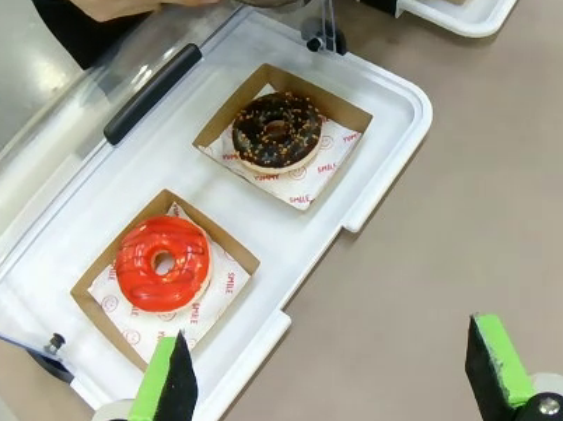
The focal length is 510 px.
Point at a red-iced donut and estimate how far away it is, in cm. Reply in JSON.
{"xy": [160, 237], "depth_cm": 45.4}
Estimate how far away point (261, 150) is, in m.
0.505
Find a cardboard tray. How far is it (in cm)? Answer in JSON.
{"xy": [160, 203], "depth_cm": 48.4}
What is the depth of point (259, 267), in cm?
47.3
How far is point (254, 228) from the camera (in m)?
0.494
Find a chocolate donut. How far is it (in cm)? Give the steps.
Location: (276, 132)
Endpoints: (233, 132), (320, 132)
Size in pixels = 320 - 233 = 87 px
Physical size ≈ 9.0 cm
Depth = focal length × physical size / size in pixels = 510 × 9.0 / 87 = 52.8 cm
